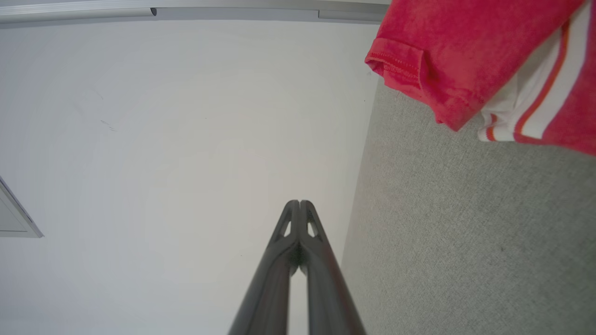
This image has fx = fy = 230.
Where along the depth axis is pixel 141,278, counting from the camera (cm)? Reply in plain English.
Seen from the camera, pixel 141,278 lies at a depth of 80.8 cm.
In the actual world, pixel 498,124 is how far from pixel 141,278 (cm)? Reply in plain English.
The 3D distance between pixel 498,124 and pixel 141,278 comes to 105.4 cm.
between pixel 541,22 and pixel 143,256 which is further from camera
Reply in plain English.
From the camera's viewpoint, the farther of pixel 541,22 and pixel 143,256 is pixel 143,256.
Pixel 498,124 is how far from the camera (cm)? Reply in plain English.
The picture puts pixel 498,124 at a depth of 13.4 cm.
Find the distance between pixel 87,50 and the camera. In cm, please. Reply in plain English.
In camera coordinates, pixel 87,50 has a depth of 50.8 cm.
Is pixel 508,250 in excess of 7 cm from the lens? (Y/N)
Y
